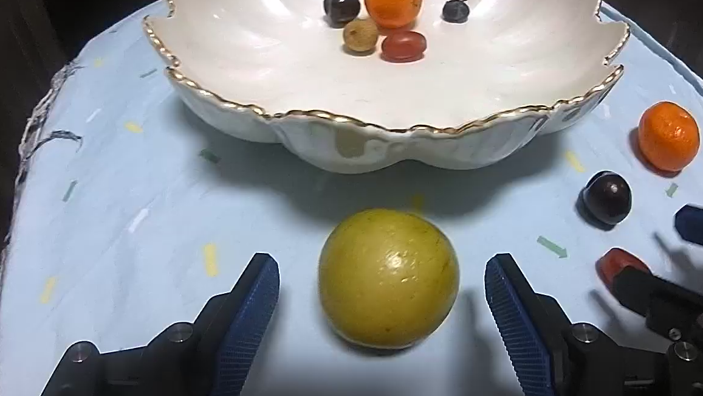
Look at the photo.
The real-world width of the yellow-green round fruit is close to 2in.
